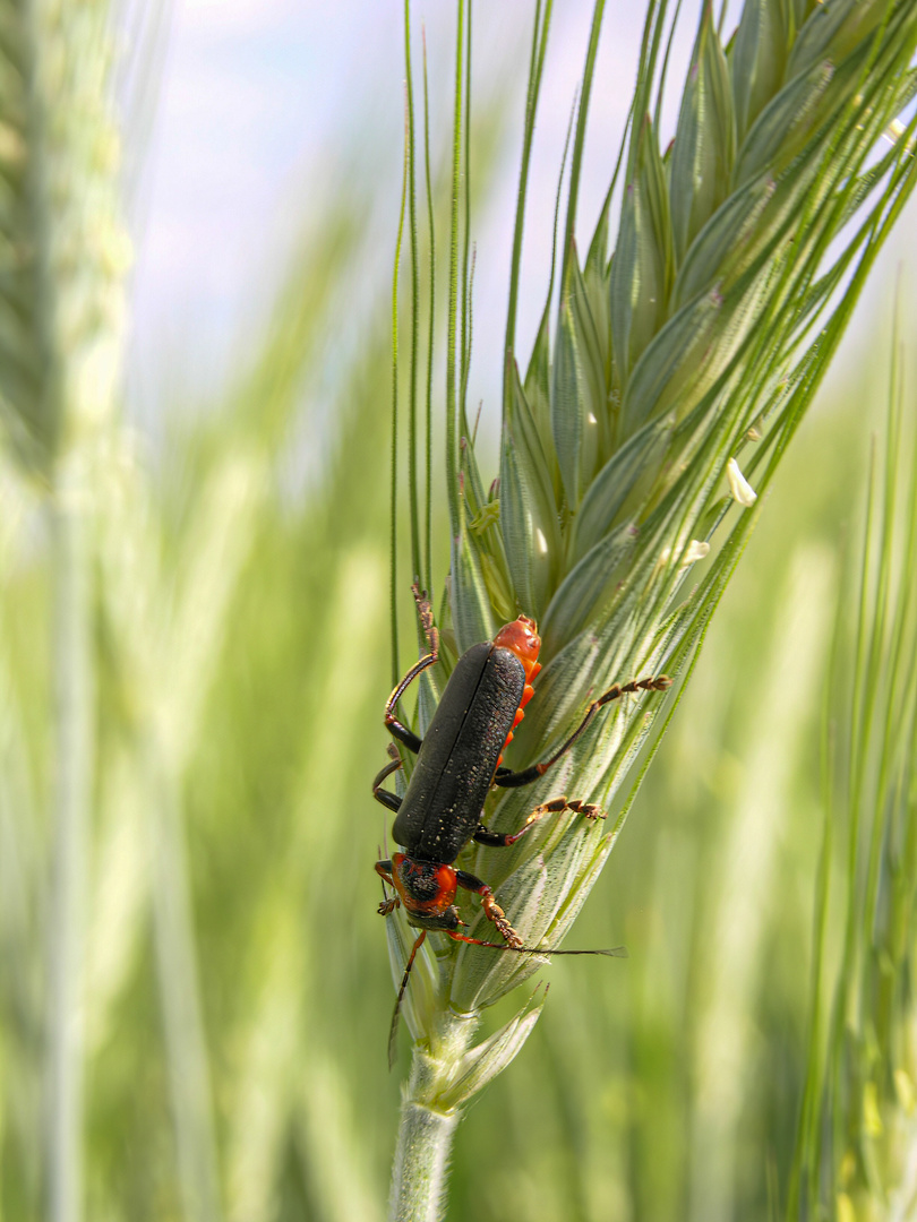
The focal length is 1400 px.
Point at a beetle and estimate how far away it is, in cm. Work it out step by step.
Position in the image: (469, 779)
Edges: (395, 1027), (513, 621)
Size in pixels = sqrt((513 - 395)^2 + (1027 - 621)^2) = 423 px
Real size ≈ 1.9 cm
Depth = focal length * real size / size in pixels = 1400 * 1.9 / 423 = 6.3 cm
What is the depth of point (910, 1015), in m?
0.064
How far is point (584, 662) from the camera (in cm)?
5.3
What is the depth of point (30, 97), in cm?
8.0
